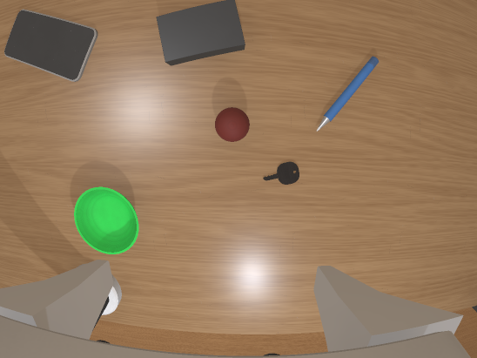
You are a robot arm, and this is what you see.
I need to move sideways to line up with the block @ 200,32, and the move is 3.2 cm to the left.
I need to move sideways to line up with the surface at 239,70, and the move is 1.2 cm to the right.
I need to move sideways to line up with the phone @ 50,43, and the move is 24.3 cm to the left.
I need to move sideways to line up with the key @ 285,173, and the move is 7.0 cm to the right.
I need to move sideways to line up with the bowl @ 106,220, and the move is 17.1 cm to the left.
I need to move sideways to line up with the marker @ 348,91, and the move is 14.5 cm to the right.
